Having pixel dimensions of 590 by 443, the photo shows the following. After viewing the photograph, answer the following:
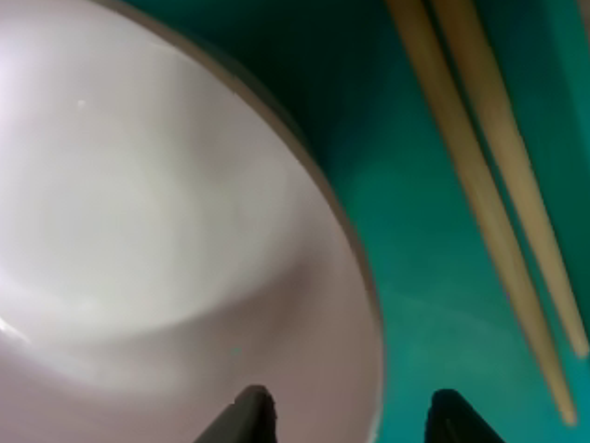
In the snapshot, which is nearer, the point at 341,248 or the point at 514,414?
the point at 341,248

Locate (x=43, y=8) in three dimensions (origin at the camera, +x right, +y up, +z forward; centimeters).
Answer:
(-4.5, 3.8, 11.1)

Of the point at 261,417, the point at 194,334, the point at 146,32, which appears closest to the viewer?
the point at 261,417

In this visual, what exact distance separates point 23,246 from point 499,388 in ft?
0.388

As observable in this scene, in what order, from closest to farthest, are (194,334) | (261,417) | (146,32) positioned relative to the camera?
(261,417), (146,32), (194,334)

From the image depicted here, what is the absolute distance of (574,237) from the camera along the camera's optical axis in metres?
0.126

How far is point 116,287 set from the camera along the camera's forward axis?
14.0cm

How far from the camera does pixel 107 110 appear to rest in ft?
0.399

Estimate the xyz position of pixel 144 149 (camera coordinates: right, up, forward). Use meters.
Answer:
(-0.030, 0.015, 0.124)

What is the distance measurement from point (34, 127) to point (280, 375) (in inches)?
2.81

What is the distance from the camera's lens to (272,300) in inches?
5.26

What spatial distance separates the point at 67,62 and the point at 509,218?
9.6 cm

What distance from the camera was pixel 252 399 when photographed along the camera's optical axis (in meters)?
0.089

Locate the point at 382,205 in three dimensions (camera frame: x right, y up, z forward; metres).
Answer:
(0.020, 0.004, 0.134)

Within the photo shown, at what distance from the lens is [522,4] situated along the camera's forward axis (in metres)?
0.105

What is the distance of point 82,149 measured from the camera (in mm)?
126

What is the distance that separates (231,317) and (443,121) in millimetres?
64

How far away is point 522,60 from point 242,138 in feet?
0.186

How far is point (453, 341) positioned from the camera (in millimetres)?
147

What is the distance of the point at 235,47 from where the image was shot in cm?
12.3

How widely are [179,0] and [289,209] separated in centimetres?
4.7

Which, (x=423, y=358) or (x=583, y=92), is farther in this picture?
(x=423, y=358)

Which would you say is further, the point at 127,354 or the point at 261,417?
the point at 127,354
